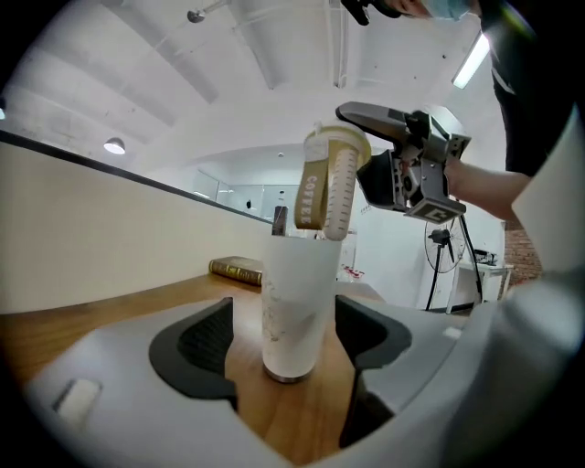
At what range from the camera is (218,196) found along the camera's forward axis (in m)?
3.79

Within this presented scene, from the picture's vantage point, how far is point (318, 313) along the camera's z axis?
118mm

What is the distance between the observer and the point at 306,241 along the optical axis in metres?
0.11

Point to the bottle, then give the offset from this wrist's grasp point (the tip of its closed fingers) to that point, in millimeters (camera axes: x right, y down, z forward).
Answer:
(294, 301), offset (-4, 7, 2)

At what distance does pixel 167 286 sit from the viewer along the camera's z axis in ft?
0.95

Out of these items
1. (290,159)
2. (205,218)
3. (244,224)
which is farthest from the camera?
(290,159)

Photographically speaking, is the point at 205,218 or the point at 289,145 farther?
the point at 289,145

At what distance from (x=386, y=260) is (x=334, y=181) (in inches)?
73.08

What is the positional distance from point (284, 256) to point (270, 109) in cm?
271.8

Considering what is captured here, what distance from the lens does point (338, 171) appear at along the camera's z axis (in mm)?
137

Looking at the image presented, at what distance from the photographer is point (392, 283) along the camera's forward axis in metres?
1.50

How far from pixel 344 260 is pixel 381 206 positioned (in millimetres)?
2649

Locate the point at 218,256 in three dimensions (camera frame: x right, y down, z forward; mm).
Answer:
(-298, 103, 528)

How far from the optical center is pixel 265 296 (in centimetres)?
12.7

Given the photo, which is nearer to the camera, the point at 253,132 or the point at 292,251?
the point at 292,251

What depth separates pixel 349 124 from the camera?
12.3cm

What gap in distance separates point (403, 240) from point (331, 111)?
2.09 metres

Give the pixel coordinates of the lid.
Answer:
(333, 183)

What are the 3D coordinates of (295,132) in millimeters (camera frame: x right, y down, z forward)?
(78, -1405, 1718)
